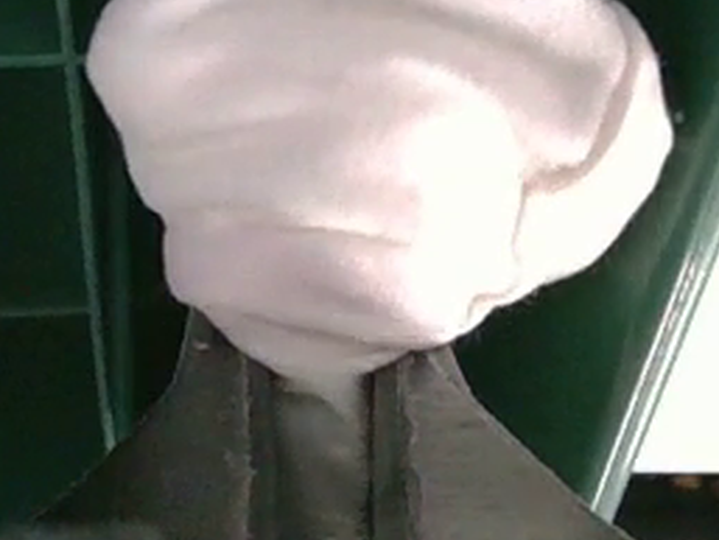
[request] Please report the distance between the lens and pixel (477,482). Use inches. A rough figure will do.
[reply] Roughly 3 inches from the viewpoint.
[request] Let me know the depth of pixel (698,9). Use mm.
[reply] It's about 120 millimeters away.
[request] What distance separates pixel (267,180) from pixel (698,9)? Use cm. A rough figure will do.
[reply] About 5 centimeters apart.
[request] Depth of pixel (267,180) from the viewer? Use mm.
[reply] Around 101 millimeters.
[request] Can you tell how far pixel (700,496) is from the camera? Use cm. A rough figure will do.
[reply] It's about 34 centimeters away.
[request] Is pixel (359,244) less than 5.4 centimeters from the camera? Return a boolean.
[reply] False
